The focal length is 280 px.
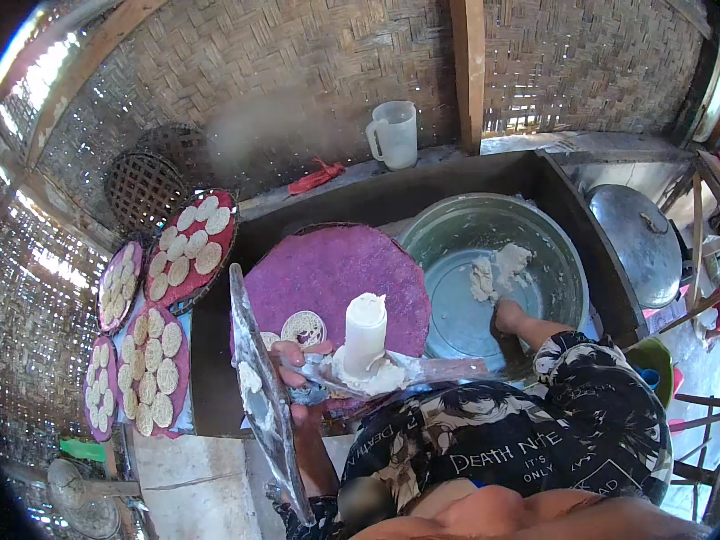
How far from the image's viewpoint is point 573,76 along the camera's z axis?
0.499 m

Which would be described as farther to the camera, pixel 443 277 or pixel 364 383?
pixel 443 277

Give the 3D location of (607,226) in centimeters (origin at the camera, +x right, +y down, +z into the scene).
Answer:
(68.7, -12.4, 53.1)

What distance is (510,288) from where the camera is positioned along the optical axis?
24.36 inches

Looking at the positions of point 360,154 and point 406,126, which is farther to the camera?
point 360,154

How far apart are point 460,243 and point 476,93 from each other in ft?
1.283

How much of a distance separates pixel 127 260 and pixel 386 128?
0.927m

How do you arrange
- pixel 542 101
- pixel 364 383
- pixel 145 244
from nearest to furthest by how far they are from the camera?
pixel 364 383, pixel 542 101, pixel 145 244

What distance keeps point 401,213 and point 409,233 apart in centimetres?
23.0

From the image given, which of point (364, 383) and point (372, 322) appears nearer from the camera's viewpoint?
point (372, 322)

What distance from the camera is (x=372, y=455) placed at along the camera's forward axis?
28.4cm

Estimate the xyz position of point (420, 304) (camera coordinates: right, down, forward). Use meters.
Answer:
(0.099, 0.057, 0.442)

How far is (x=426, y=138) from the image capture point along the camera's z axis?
2.478 ft

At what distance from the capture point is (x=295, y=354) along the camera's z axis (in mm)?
257

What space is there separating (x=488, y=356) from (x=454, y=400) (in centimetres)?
31.7

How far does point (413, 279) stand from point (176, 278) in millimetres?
562

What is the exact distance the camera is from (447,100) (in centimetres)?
62.9

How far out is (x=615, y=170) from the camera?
0.684 m

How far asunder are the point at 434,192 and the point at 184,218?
2.403 feet

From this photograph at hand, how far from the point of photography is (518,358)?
0.509 metres

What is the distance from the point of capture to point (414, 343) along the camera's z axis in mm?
414

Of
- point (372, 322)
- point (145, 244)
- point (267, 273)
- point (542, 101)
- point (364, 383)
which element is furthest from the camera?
point (145, 244)

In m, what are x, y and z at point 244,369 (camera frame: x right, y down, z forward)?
(-0.107, 0.090, 0.224)
